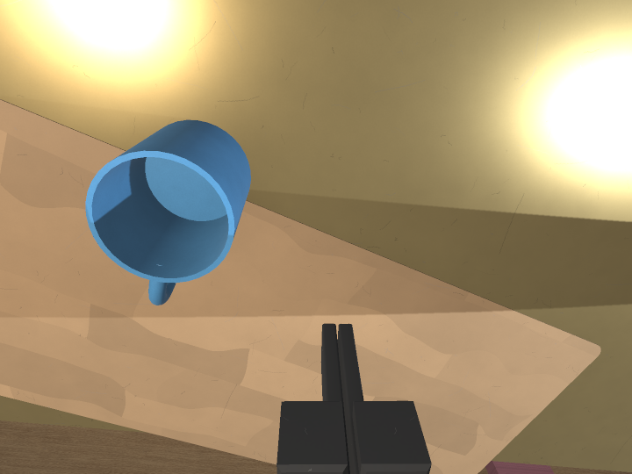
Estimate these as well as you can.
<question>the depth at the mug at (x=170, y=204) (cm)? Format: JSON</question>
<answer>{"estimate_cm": 27.3}</answer>
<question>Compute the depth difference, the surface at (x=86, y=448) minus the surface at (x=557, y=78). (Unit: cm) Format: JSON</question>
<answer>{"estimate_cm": 144.7}</answer>
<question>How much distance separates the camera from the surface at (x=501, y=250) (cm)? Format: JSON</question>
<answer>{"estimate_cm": 30.7}</answer>
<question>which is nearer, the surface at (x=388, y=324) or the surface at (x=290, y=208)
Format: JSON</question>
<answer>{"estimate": "surface at (x=290, y=208)"}</answer>
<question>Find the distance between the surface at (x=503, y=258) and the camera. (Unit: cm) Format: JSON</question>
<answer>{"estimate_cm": 31.0}</answer>
